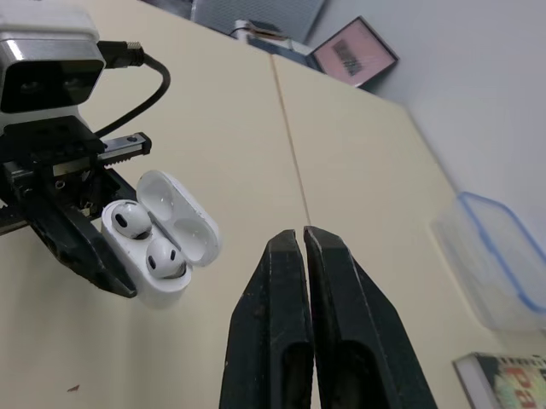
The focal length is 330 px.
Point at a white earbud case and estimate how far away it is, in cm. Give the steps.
Position in the image: (181, 221)
Edge pixels: (126, 266), (198, 204)
Apparent size = √((198 − 126)² + (266 − 204)²) = 95 px
True size ≈ 4.2 cm
Depth = focal length × true size / apparent size = 330 × 4.2 / 95 = 14.6 cm
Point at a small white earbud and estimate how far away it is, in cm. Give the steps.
Position in the image: (131, 221)
Edge pixels: (117, 205), (147, 236)
Apparent size = √((147 − 117)² + (236 − 205)²) = 43 px
True size ≈ 1.9 cm
Depth = focal length × true size / apparent size = 330 × 1.9 / 43 = 14.6 cm
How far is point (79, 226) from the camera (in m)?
0.15
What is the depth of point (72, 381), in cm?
22.5
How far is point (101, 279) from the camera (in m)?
0.15
